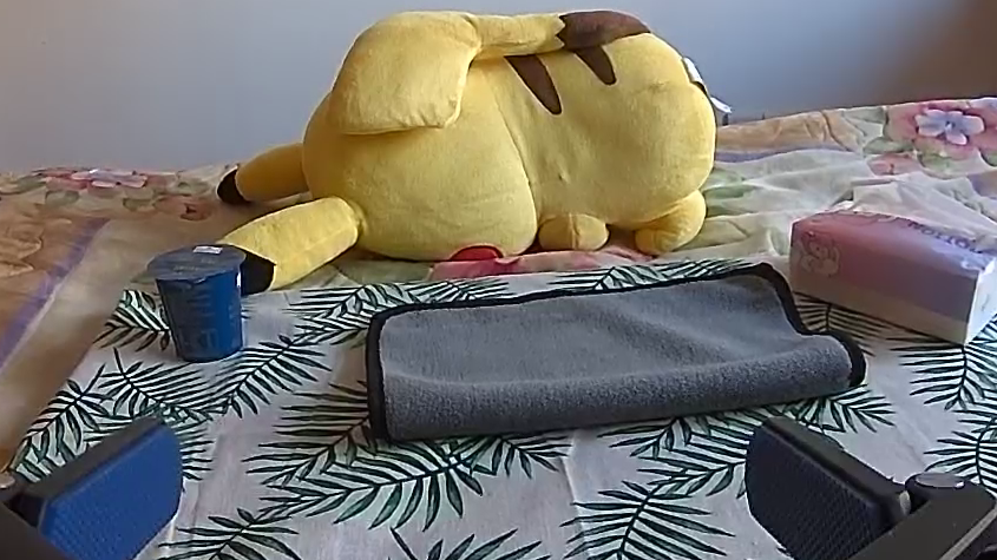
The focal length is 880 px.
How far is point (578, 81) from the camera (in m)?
0.776
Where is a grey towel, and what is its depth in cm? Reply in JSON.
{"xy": [687, 344], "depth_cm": 53.2}
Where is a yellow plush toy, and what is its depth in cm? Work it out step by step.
Location: (563, 132)
Opposite edges: (455, 13), (475, 246)
Span in pixels = sqrt((475 - 455)^2 + (246 - 13)^2) = 234 px
True span: about 20.9 cm
Distance from the camera = focal length * true span / span in pixels = 880 * 20.9 / 234 = 78.6 cm
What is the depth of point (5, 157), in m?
1.798
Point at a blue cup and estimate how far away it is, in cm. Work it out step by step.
Location: (196, 281)
Opposite edges: (197, 245), (197, 362)
Span in pixels = 362 - 245 = 117 px
True span: about 7.9 cm
Distance from the camera = focal length * true span / span in pixels = 880 * 7.9 / 117 = 59.4 cm
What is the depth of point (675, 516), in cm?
39.2
